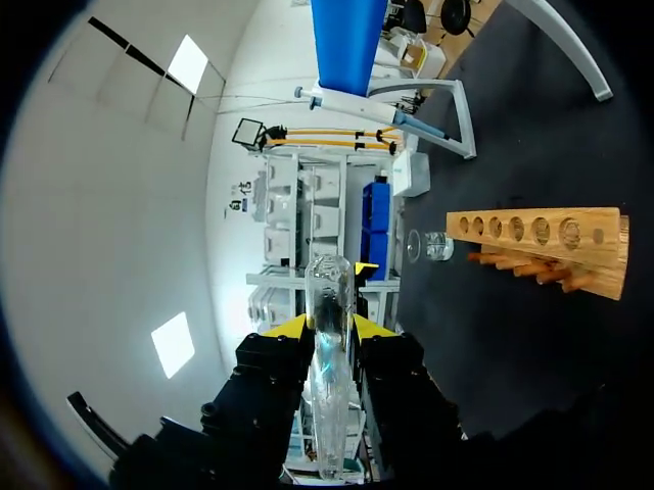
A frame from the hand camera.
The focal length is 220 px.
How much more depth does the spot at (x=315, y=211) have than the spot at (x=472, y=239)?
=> Just about 5.1 ft.
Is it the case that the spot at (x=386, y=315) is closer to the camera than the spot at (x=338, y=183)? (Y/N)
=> N
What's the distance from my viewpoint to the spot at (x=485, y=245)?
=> I'd say 0.9 ft.
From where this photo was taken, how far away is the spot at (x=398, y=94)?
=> Looks like 7.2 ft.
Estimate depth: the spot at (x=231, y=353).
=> 8.5 ft.
